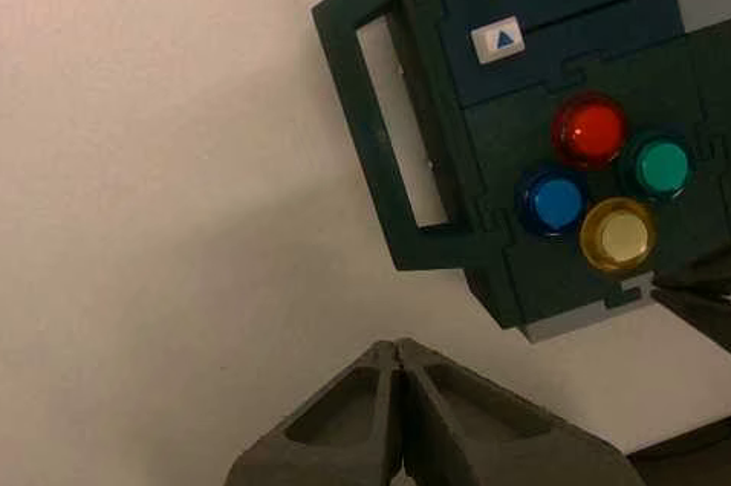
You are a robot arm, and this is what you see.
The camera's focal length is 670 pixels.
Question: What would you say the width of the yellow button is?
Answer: I'd put it at 1.3 inches.

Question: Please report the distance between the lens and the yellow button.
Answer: That's 11.1 inches.

